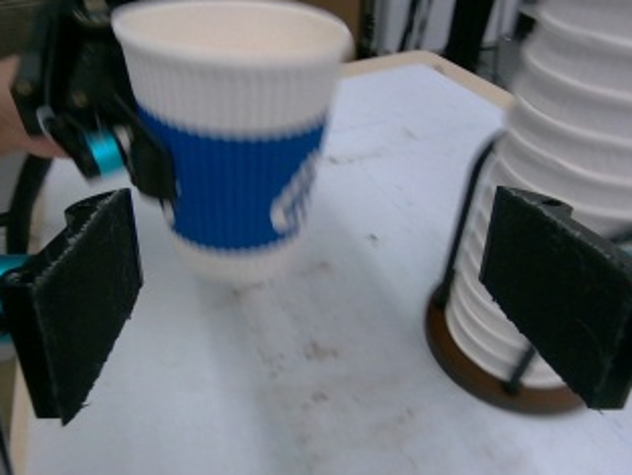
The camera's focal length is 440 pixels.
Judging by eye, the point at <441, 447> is 0.24 m from the camera.
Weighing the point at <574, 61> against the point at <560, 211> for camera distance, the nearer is the point at <560, 211>.
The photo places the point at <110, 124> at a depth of 0.15 m.
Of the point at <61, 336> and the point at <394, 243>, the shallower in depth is the point at <61, 336>.
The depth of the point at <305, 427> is 0.24 m.
